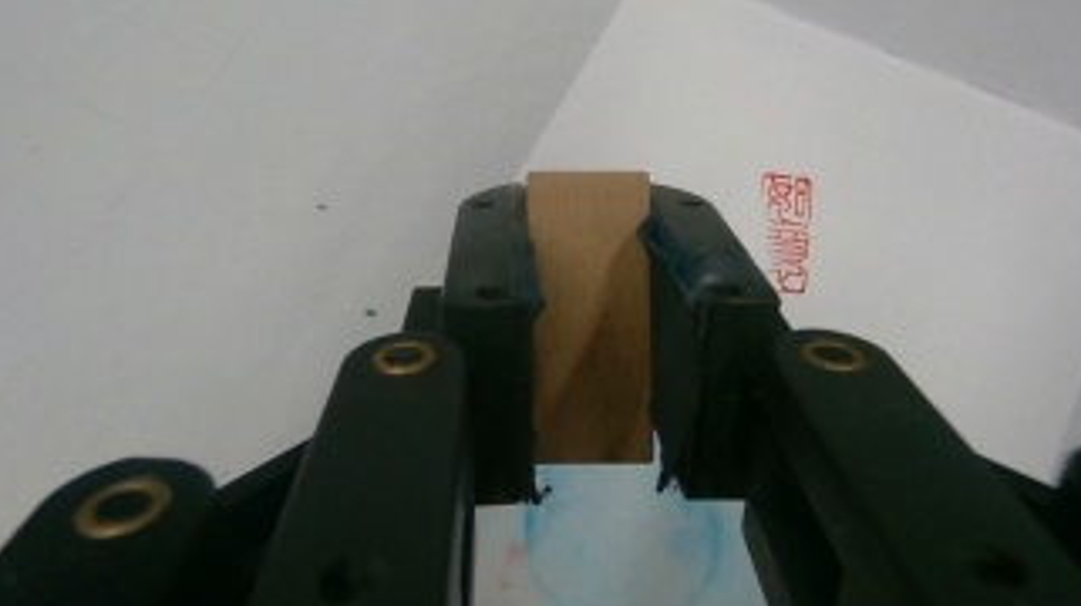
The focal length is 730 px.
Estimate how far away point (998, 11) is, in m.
0.20
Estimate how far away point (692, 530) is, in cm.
17.0
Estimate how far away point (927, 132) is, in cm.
19.3
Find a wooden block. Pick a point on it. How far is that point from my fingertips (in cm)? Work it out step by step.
Where the fingertips would meet: at (574, 265), depth ≈ 10.8 cm
Wooden block: at (587, 207), depth ≈ 10.0 cm
Forward = object depth - fingertip depth = 10.0 - 10.8 = -0.8 cm
Right of the fingertips ≈ 0.1 cm
Down from the fingertips ≈ -0.8 cm
Total distance = sqrt(forward^2 + right^2 + down^2) = sqrt((-0.8)^2 + 0.1^2 + (-0.8)^2) = 1.1 cm
